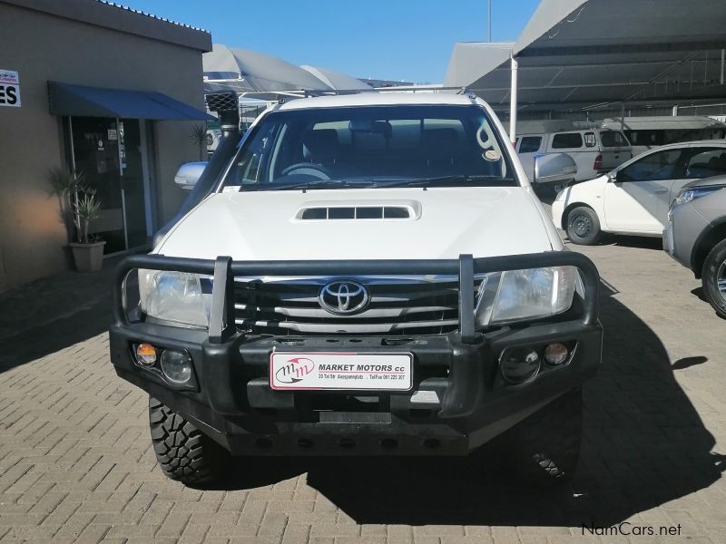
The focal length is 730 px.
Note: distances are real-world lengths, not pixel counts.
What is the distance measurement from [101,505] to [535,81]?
2219 cm

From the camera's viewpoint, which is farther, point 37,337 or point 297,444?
point 37,337

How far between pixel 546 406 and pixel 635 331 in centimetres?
359

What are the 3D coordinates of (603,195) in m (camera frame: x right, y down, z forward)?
(3.84, -1.22, 11.61)

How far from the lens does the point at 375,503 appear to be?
11.7 ft

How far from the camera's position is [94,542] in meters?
3.22

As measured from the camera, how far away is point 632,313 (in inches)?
283

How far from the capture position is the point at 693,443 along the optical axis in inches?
162

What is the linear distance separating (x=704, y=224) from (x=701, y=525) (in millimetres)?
4294

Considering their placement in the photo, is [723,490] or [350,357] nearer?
[350,357]

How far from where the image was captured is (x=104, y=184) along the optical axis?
10688 mm

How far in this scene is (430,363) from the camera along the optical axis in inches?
106

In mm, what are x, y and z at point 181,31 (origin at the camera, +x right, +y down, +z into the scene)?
(-3116, -4146, 12531)

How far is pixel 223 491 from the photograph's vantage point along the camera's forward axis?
3.70 meters

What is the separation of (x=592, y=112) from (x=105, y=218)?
2894cm

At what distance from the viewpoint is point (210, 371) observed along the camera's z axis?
275 centimetres

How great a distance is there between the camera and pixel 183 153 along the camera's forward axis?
13016 mm

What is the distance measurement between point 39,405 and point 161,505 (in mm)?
1877

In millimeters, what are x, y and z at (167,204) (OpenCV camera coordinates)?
(-3321, -1148, 12367)

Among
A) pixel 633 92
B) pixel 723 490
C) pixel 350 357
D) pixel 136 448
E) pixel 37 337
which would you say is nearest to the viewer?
pixel 350 357

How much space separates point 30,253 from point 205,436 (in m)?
6.46

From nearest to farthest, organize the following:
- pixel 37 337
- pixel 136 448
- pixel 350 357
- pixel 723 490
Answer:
1. pixel 350 357
2. pixel 723 490
3. pixel 136 448
4. pixel 37 337

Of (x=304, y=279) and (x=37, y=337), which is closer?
(x=304, y=279)
